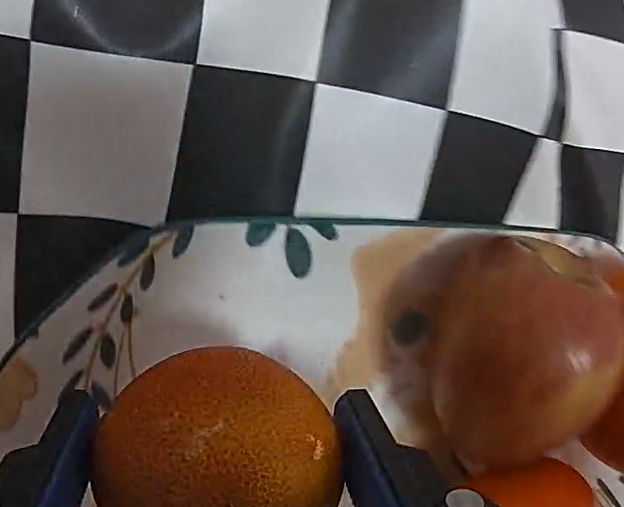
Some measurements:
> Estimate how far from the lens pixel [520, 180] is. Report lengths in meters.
0.164 m
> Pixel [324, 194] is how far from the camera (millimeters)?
146 mm
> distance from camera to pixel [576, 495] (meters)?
0.136 m
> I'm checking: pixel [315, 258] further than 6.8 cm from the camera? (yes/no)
Yes
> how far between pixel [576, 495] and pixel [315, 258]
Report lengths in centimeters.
11.1 cm
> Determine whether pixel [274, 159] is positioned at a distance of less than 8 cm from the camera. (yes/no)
No
